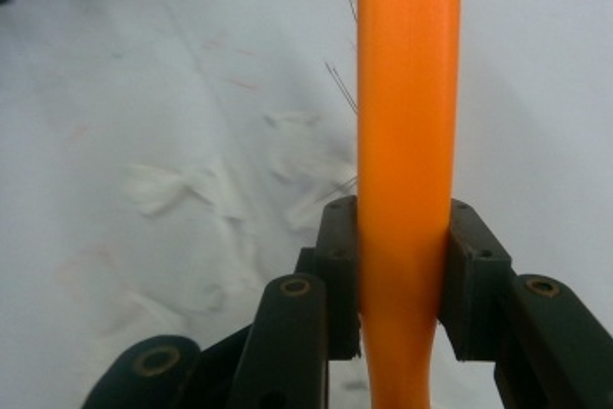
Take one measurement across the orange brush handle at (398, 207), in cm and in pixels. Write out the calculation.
Physical span ≈ 2.1 cm
Opposite edges: (360, 207), (449, 207)
Span in the image = 449 − 360 = 89 px
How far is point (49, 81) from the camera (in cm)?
22.8
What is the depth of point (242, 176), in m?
0.216
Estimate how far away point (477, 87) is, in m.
0.239
